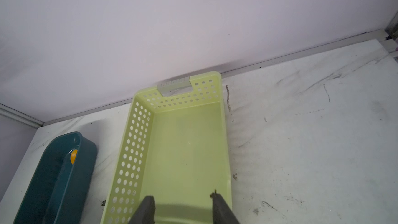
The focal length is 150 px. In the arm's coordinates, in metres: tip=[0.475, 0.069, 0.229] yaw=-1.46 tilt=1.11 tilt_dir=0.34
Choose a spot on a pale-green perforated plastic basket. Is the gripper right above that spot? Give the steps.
Pale-green perforated plastic basket: pixel (130, 160)
Where the gripper would land: (231, 216)
Gap right in the picture ~ -0.181 m
Gap up in the picture ~ 0.098 m
Picture right, in the arm's axes = (cos(yaw), sin(yaw)) = (cos(-1.46), sin(-1.46)) = (0.111, -0.994)
Picture up, in the arm's axes = (-sin(yaw), cos(yaw)) = (0.994, 0.111)
Move = gap right * picture right + gap up * picture up = -0.181 * (0.111, -0.994) + 0.098 * (0.994, 0.111) = (0.077, 0.191) m
Target = tip + move = (0.475, 0.069) + (0.077, 0.191) = (0.552, 0.260) m
Length of the move = sqrt(0.077**2 + 0.191**2) = 0.206 m
Lined up (within 0.02 m)? 0.206 >= 0.02, so no
